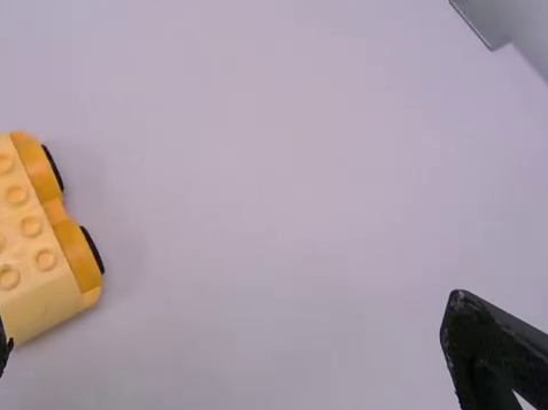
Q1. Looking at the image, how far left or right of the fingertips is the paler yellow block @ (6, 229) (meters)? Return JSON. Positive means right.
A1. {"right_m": -0.090}

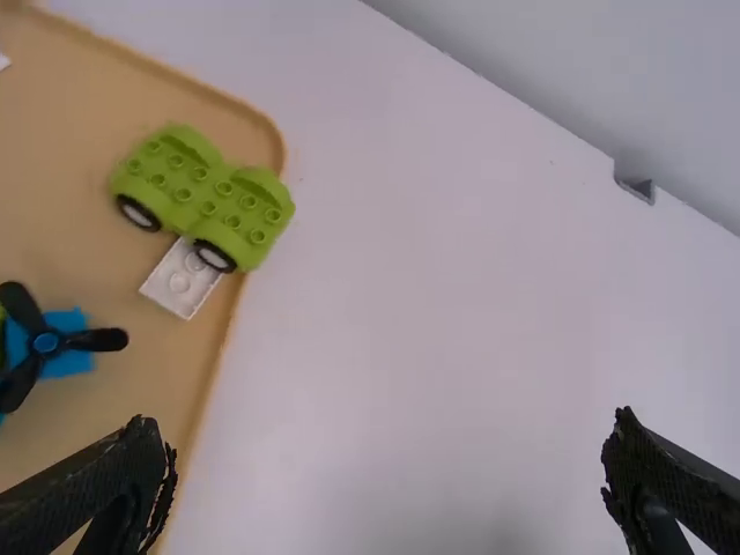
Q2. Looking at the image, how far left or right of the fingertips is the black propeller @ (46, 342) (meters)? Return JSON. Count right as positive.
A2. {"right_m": -0.158}

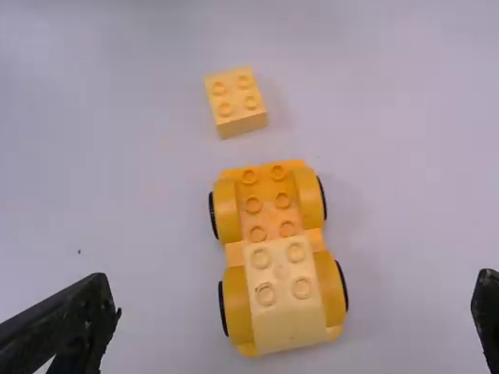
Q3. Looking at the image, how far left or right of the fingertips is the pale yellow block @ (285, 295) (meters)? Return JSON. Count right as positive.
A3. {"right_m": -0.003}

